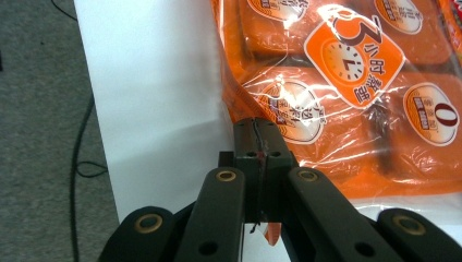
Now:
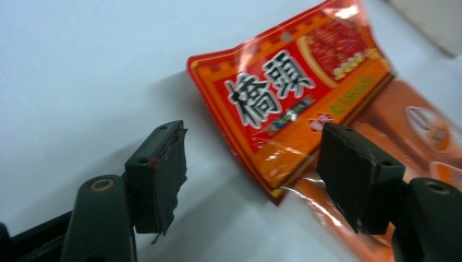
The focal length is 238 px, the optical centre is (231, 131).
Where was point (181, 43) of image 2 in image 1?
out of view
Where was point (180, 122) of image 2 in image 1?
on the gripper
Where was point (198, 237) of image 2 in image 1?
out of view
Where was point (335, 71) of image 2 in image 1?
out of view
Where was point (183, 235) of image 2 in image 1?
out of view
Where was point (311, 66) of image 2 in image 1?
out of view
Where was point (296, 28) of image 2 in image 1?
out of view
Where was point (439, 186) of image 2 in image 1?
on the gripper
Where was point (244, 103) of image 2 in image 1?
out of view
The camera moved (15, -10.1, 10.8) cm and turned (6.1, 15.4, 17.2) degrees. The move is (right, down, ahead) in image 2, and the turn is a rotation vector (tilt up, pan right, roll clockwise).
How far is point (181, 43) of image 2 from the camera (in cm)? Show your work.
Match in image 1: out of view, so can't triangulate
Depth ≈ 16.2 cm
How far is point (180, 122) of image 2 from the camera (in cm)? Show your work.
Match in image 1: it moves with the camera, so can't triangulate
Depth ≈ 9.4 cm
